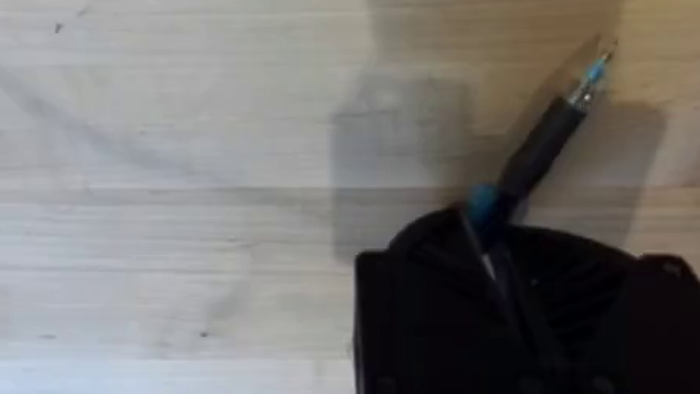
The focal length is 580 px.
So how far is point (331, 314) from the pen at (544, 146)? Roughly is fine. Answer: 0.11 m
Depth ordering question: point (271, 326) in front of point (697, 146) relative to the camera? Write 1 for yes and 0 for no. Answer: 0
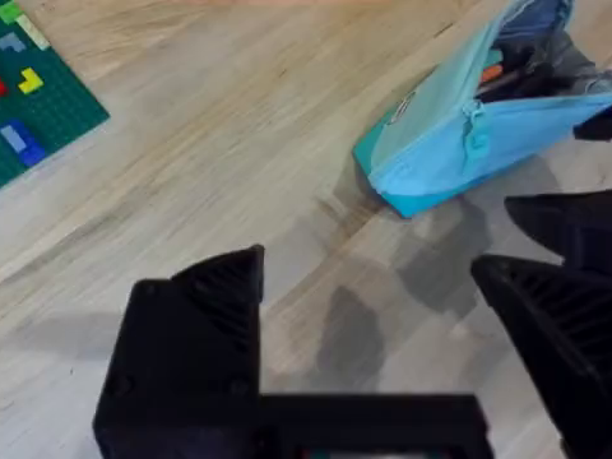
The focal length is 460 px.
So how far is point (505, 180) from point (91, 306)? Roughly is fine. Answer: 0.37 m
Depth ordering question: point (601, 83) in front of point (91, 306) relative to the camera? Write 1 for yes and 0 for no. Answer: 0
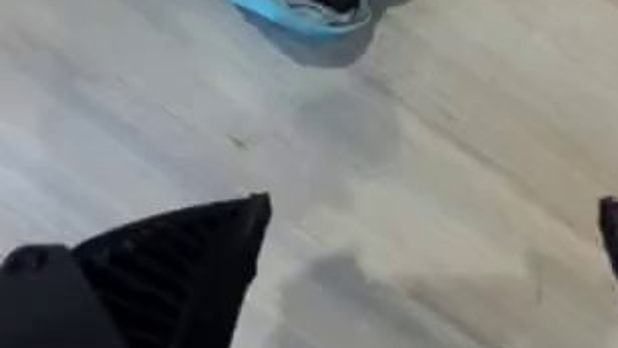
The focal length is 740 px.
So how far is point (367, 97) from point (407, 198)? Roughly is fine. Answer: 0.07 m
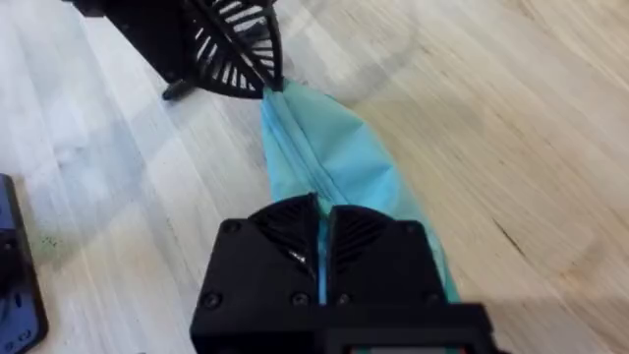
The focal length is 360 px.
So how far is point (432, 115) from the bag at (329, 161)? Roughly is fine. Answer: 0.12 m
